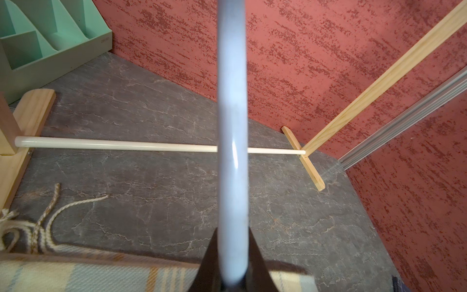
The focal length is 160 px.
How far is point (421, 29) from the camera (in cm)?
38.4
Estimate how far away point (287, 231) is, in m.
0.32
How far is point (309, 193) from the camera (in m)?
0.43
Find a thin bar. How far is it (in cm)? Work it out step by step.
Location: (232, 107)
Opposite edges: (218, 143), (247, 143)
Size in pixels = 247 - 218 = 29 px
Actual size ≈ 1.0 cm
Depth = focal length × actual size / size in pixels = 160 × 1.0 / 29 = 5.5 cm
